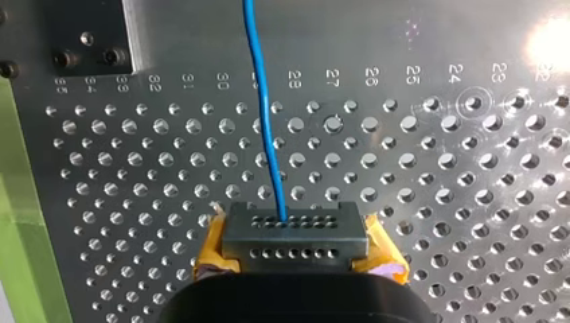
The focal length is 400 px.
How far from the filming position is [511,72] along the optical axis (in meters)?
0.196

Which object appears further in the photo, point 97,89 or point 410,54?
point 97,89

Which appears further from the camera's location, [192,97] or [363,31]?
[192,97]

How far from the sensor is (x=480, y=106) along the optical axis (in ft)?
0.667

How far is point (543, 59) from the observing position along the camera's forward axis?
19.2 cm

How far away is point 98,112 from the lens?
0.241 m

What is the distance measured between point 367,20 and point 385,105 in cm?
4.3

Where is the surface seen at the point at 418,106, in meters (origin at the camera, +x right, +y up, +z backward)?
(0.068, 0.034, -0.208)

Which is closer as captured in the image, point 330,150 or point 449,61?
point 449,61

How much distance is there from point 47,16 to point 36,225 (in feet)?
0.454

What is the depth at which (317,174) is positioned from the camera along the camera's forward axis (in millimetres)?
232

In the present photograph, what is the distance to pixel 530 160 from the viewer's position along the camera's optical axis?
0.683ft

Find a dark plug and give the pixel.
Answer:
[293,225]

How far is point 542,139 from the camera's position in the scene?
203 mm

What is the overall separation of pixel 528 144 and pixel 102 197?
248 millimetres

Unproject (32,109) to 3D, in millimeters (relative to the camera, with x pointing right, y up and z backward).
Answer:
(-155, 39, -248)

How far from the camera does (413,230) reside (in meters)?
0.231

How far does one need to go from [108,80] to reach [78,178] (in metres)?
0.069
